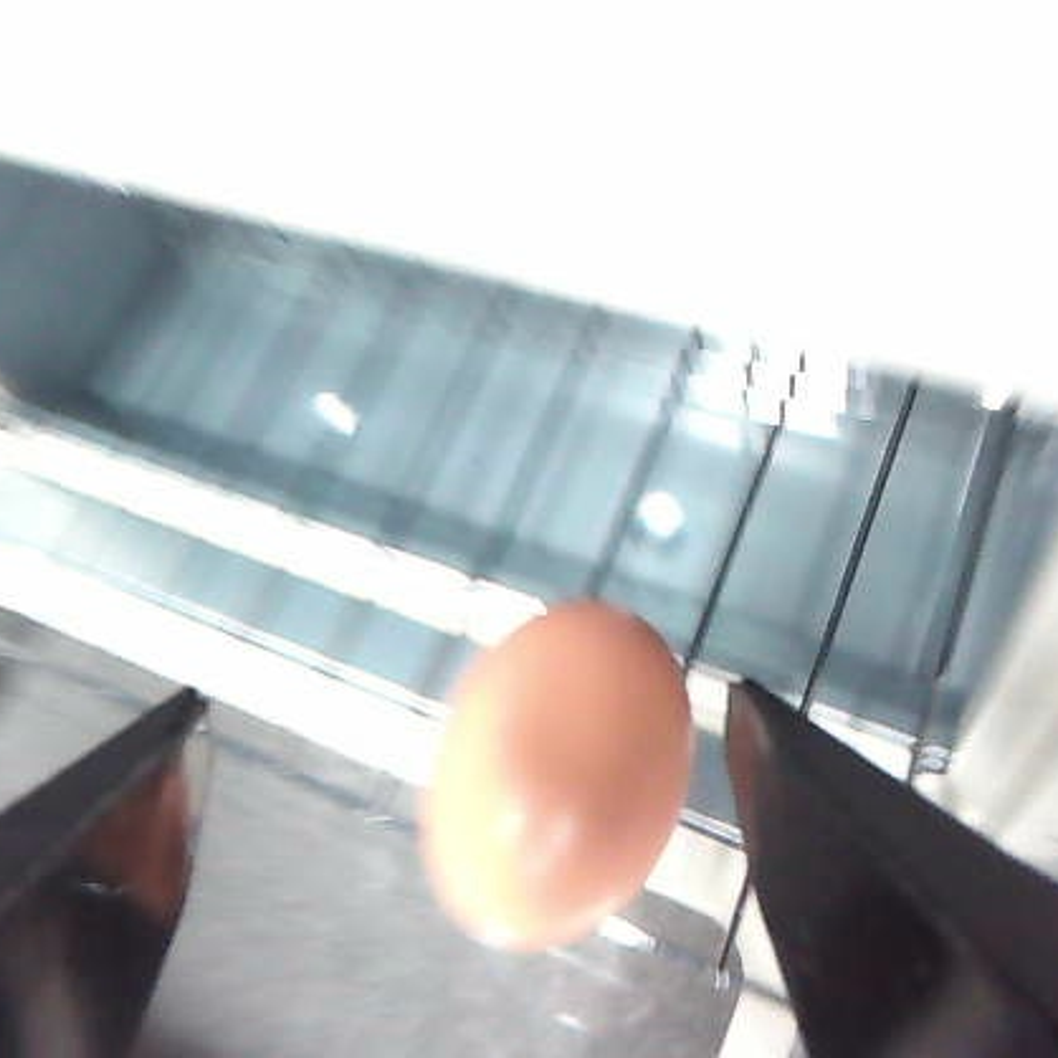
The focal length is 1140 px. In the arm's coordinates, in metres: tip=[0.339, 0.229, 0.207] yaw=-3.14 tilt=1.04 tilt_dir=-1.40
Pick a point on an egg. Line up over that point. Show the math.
Egg: pixel (560, 768)
Going straight down, the gripper lands at: (594, 916)
Offset right in the image ≈ -0.002 m
Offset up in the image ≈ 0.021 m
Image right, in the arm's axes = (cos(yaw), sin(yaw)) = (cos(-3.14), sin(-3.14)) = (-1.000, -0.002)
Image up, in the arm's axes = (-sin(yaw), cos(yaw)) = (0.002, -1.000)
Move = offset right * image right + offset up * image up = -0.002 * (-1.000, -0.002) + 0.021 * (0.002, -1.000) = (0.002, -0.021) m
Target = tip + move = (0.339, 0.229) + (0.002, -0.021) = (0.341, 0.208) m
Length of the move = sqrt(0.002^2 + (-0.021)^2) = 0.021 m
Lined up to begin with (within 0.02 m)? 0.021 >= 0.02, so no
